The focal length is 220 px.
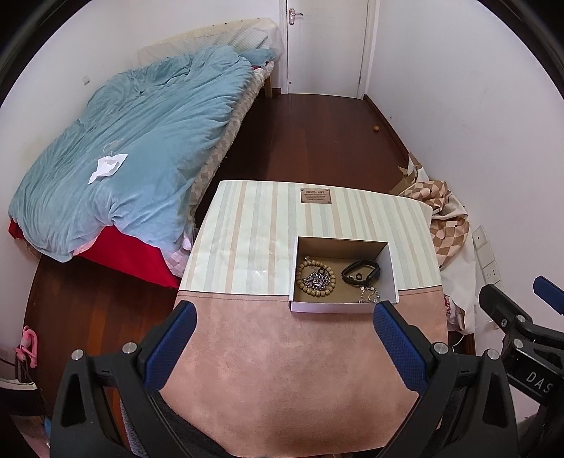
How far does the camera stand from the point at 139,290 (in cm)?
84.2

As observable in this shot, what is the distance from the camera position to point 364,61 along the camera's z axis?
1.588m

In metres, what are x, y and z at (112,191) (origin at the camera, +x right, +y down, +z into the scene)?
(-0.378, -0.105, 0.360)

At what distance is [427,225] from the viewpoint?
18.94 inches

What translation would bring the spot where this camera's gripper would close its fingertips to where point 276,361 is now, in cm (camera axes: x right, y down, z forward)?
(-1.1, 17.5, 19.9)

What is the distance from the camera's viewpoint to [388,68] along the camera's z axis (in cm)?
128.5

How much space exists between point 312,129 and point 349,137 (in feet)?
1.001

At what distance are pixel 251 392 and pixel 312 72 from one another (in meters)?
2.563

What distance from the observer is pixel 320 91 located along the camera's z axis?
1.997 m

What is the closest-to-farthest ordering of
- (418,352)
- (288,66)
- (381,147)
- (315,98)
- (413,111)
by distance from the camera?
(418,352)
(413,111)
(381,147)
(288,66)
(315,98)

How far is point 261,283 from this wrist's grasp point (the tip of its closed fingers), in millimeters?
288

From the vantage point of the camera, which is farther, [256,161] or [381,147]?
[381,147]

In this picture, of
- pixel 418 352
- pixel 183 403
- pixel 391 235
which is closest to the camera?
pixel 418 352

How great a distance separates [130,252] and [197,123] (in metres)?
0.438

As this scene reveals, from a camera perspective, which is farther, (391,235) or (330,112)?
(330,112)

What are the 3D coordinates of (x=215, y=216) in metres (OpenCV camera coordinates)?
(-0.164, -0.055, 0.501)

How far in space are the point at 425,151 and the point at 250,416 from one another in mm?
1502

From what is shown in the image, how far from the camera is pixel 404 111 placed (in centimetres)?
123.6

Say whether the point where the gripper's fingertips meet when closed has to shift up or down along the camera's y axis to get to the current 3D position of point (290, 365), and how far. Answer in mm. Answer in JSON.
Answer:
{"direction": "down", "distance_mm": 181}

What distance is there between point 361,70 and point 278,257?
2.392 meters

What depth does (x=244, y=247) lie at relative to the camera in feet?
1.491

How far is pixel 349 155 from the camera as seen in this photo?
4.496 feet

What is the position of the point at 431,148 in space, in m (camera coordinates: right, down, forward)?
(0.890, -0.545, 0.988)

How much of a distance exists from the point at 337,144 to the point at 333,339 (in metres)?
1.428

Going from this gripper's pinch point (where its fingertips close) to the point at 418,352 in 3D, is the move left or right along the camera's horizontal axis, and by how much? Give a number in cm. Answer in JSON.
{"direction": "right", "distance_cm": 5.2}

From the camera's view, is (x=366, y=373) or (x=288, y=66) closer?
(x=366, y=373)

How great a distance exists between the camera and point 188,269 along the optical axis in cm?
42.6
